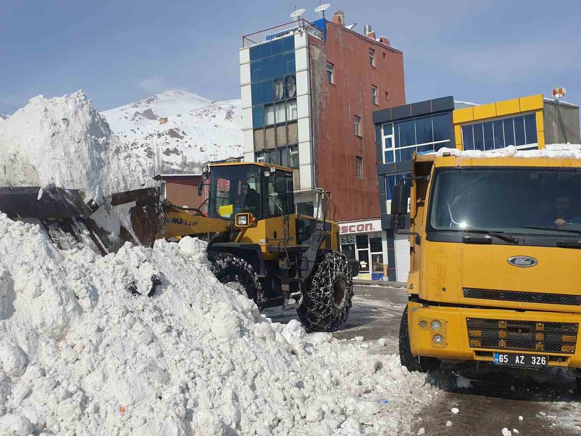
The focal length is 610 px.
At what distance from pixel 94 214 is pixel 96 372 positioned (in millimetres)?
2578

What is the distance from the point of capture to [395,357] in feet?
24.5

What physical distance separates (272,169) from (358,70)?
28.8m

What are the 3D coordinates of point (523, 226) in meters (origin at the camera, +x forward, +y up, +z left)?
(5.96, -0.08, -2.24)

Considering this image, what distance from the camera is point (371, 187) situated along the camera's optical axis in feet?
126

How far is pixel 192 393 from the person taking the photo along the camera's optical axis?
503 centimetres

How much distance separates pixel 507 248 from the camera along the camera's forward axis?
583cm

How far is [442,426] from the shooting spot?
5.59m

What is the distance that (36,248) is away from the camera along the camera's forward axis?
18.9ft

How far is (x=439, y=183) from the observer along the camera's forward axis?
6.30 m

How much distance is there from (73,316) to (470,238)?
3783 mm

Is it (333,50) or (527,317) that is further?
(333,50)

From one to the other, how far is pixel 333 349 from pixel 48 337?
366cm

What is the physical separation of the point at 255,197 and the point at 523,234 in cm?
553

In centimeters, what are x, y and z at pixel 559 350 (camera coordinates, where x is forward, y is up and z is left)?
(572, -123, -250)

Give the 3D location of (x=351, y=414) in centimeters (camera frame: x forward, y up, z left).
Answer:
(574, -186, -58)

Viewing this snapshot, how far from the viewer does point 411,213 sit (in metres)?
7.21

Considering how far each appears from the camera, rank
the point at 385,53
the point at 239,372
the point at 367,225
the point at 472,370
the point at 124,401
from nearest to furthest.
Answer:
the point at 124,401
the point at 239,372
the point at 472,370
the point at 367,225
the point at 385,53

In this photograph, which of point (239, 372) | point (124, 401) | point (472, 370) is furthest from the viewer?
point (472, 370)

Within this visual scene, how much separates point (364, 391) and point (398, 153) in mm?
26386

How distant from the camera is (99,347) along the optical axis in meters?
5.16

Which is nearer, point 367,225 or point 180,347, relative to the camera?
point 180,347

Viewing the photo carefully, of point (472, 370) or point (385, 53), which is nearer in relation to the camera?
point (472, 370)
